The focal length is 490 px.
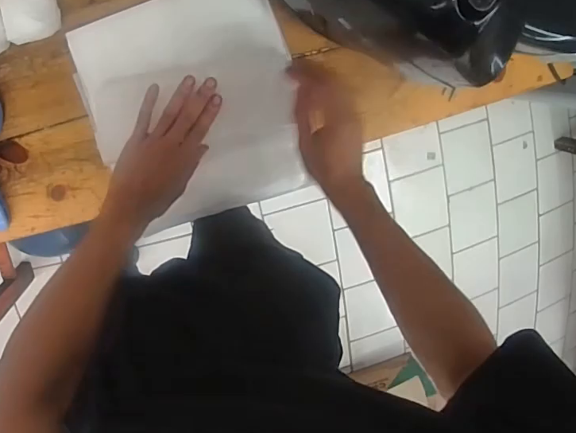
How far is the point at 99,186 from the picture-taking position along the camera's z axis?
597 millimetres

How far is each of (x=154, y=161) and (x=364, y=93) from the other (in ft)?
0.973

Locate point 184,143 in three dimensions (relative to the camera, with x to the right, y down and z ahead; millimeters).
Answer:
(-120, -84, 554)

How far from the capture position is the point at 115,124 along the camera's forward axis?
0.582 metres

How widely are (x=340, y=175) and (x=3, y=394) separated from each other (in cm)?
37.8

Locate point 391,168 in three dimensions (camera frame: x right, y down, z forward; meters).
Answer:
(0.339, -0.143, 1.556)

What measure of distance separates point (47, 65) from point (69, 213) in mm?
197

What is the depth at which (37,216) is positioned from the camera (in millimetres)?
585

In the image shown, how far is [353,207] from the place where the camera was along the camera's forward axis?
51.9 centimetres

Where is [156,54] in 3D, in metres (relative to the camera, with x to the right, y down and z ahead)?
(-0.159, -0.202, 0.572)

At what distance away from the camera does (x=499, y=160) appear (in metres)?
1.475

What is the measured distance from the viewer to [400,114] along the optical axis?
65.2 centimetres

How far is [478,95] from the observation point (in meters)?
0.695

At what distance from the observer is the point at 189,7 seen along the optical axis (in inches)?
22.24

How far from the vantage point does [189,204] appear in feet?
2.062
